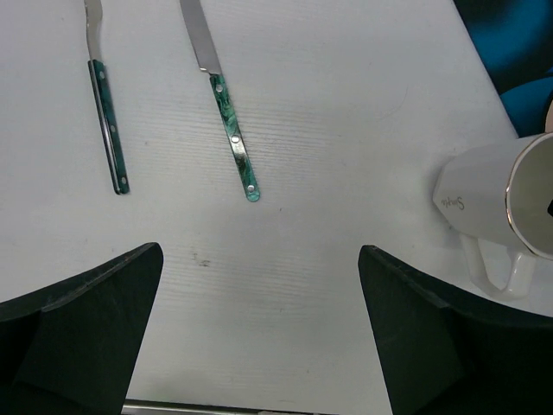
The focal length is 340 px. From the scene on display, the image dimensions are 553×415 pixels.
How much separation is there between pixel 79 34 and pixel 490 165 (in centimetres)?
34.4

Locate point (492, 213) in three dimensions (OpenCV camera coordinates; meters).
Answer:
(0.144, 0.000, 0.219)

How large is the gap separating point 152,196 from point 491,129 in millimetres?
319

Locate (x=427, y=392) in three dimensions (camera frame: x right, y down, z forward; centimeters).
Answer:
(4.0, 4.6, 8.6)

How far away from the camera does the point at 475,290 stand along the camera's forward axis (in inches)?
12.71

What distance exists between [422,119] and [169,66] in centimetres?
23.3

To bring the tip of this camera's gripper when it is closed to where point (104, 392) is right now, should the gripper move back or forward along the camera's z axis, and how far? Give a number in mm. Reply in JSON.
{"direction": "back", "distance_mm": 49}

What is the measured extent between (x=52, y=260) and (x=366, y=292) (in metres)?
0.29

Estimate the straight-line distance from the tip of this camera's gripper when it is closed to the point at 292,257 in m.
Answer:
0.17

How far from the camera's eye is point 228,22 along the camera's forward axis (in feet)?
0.97

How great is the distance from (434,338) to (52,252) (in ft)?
1.06

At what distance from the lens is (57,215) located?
299 mm

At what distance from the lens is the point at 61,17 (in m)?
0.29

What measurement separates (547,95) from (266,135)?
26.6 centimetres

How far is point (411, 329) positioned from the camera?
0.310ft

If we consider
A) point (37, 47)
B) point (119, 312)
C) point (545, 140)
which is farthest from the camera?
point (37, 47)

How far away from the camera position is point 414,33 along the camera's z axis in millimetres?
303

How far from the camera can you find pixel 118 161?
0.29 meters

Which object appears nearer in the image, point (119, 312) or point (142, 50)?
point (119, 312)

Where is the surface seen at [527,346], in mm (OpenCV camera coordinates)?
(40, 21, 52)

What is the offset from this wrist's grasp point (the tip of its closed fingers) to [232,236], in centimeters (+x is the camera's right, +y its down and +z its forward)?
(-3.1, 0.4, 15.8)

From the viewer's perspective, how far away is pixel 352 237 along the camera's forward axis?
1.028 feet

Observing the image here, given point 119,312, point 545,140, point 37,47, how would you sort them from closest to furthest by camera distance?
point 119,312 < point 545,140 < point 37,47

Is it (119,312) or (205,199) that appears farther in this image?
(205,199)

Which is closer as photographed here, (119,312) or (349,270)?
(119,312)

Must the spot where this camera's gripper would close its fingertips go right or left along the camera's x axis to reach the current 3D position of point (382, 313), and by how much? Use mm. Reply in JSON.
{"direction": "right", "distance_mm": 45}

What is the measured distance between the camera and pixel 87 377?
0.09 m
